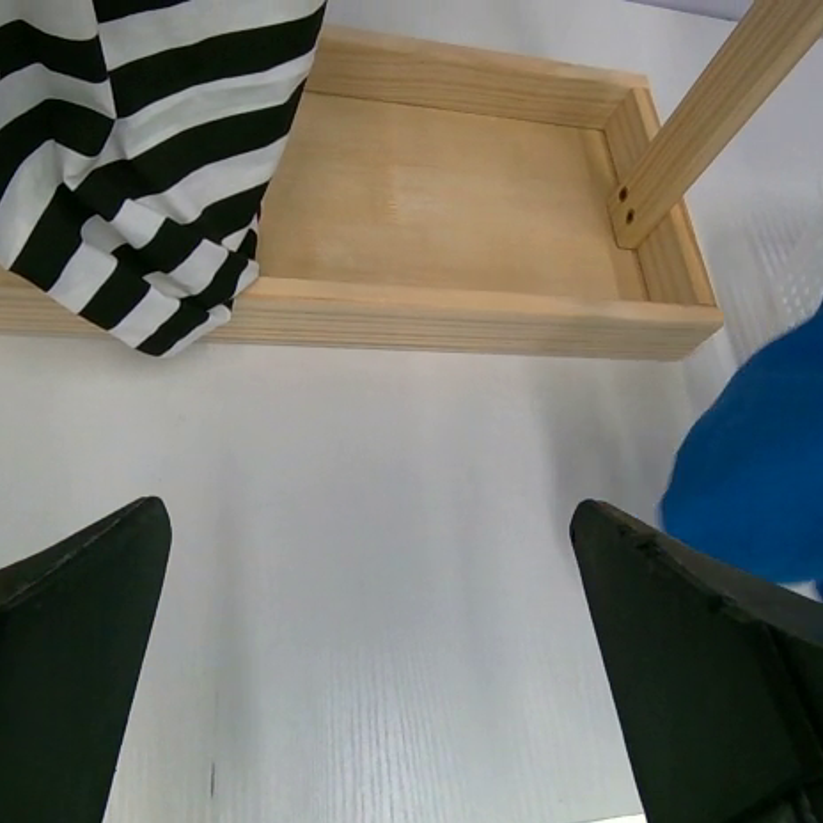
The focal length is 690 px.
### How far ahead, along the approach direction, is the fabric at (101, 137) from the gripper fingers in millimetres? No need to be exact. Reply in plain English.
209 mm ahead.

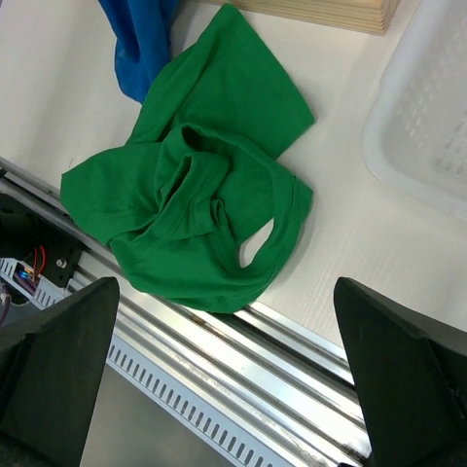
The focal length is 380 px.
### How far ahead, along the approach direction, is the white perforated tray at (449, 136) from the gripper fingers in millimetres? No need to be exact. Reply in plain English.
200 mm ahead.

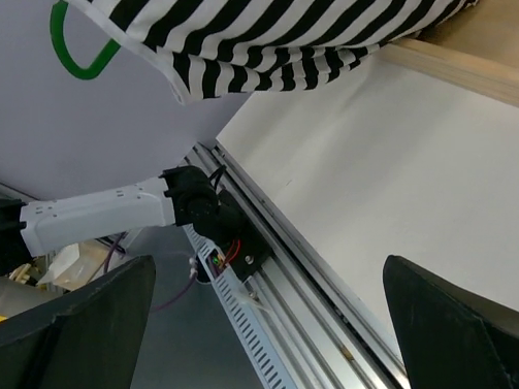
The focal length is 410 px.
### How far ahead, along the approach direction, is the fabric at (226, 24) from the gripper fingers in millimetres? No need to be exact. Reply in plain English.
346 mm ahead.

